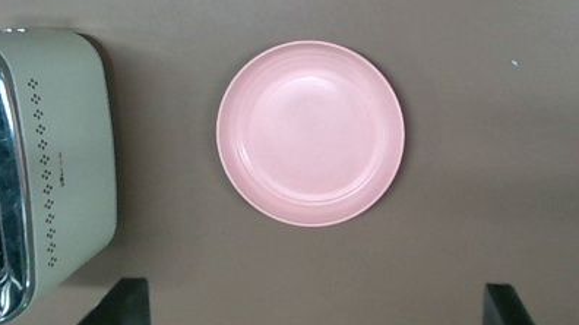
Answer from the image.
check: width of the pale pink plate at (310, 132) < 85 millimetres?
No.
